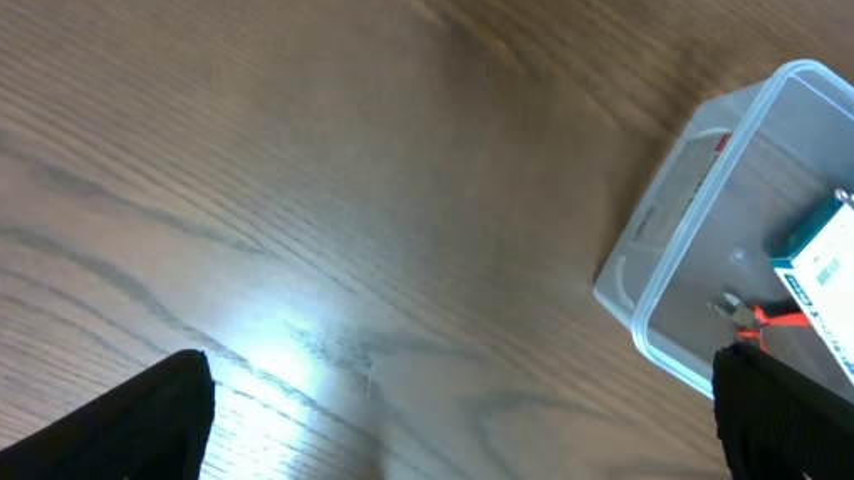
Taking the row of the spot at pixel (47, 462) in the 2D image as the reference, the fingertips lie above it.
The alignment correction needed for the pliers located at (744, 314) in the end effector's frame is 190 mm to the right and 189 mm down.
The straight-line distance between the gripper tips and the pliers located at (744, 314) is 359 mm.
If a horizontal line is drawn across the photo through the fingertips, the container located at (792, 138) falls above it.
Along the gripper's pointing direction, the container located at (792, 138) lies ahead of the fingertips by 298 mm.
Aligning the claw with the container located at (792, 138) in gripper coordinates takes 227 mm to the right and 76 mm down.
